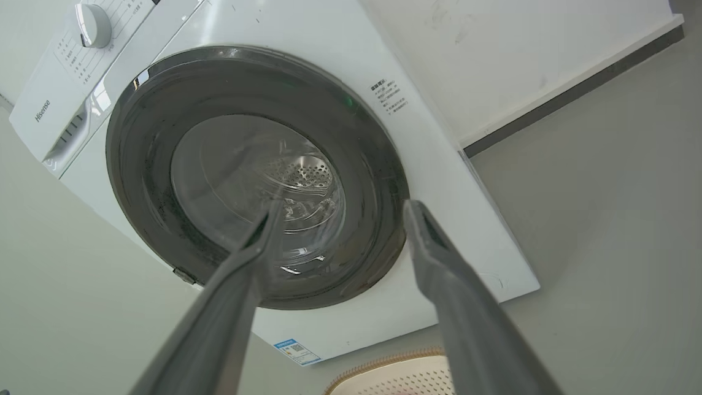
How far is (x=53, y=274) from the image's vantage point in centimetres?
101.7

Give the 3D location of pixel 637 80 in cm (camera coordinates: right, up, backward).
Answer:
(80.1, 32.9, -83.7)

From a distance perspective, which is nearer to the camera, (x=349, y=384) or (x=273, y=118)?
(x=273, y=118)

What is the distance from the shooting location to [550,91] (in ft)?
3.05

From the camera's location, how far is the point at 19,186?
1.04 metres

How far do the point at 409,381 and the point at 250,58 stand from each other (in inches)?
22.65

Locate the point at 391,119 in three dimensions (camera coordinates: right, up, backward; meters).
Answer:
(0.053, 0.107, -0.412)

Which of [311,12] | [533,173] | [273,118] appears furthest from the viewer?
[533,173]

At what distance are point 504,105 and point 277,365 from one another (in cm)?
108.4

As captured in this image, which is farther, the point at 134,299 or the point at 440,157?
the point at 134,299

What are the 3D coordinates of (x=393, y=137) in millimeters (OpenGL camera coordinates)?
(57, 86, -426)

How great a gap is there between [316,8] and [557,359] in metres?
0.65

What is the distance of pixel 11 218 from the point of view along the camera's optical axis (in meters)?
0.99

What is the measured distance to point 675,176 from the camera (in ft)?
1.96

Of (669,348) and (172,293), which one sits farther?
(172,293)

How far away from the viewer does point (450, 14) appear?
838 millimetres

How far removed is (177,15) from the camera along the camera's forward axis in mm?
369

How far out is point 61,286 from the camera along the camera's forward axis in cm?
101.9

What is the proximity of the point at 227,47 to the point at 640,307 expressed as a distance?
726 mm

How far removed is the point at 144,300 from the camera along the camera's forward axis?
1.21 metres

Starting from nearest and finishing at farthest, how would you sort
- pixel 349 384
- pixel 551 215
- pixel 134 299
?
pixel 349 384, pixel 551 215, pixel 134 299

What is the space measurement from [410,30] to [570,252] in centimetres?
70.0

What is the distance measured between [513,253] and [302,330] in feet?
1.60
